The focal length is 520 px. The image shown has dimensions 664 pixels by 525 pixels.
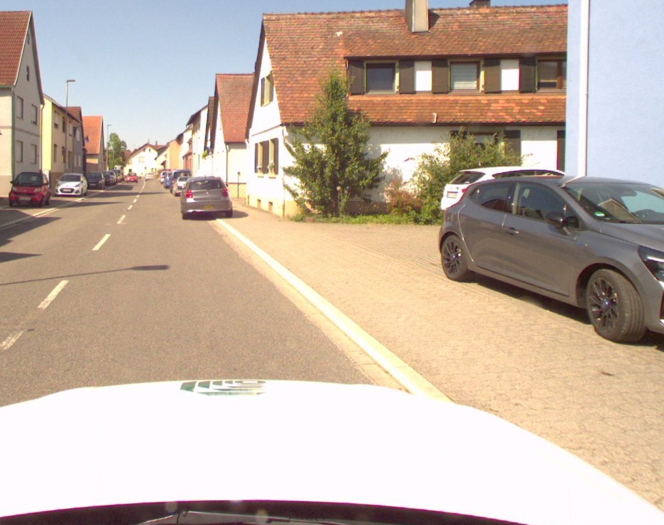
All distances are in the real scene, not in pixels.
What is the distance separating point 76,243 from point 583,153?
31.6 feet

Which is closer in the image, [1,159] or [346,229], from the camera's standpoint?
[346,229]

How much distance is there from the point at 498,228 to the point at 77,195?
30627mm

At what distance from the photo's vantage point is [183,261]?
8625 millimetres

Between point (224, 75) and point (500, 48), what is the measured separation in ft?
63.8

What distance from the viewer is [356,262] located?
887cm

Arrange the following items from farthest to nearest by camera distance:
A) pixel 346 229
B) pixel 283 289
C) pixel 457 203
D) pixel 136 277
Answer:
pixel 346 229
pixel 457 203
pixel 136 277
pixel 283 289

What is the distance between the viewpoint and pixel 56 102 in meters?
38.1

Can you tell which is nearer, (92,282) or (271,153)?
(92,282)

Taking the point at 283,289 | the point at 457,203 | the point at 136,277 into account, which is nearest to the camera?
the point at 283,289

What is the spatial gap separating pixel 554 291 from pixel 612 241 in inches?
34.6

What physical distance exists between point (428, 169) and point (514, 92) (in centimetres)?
444

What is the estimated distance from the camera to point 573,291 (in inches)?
227

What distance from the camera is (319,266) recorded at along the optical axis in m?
8.35

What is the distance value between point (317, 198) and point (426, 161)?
12.4 ft

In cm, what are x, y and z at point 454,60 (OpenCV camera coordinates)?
(402, -676, 1829)

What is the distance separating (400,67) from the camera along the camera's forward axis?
59.1 feet

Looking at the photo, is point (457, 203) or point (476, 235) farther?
point (457, 203)

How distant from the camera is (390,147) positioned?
58.1 feet

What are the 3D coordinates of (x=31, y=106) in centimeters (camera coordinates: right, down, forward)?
(-2036, -1026, 3147)

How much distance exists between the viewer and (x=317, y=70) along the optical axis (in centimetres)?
1654

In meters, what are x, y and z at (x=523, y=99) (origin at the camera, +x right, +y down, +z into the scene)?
(6.03, -5.30, 18.19)

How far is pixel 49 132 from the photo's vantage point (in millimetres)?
38450
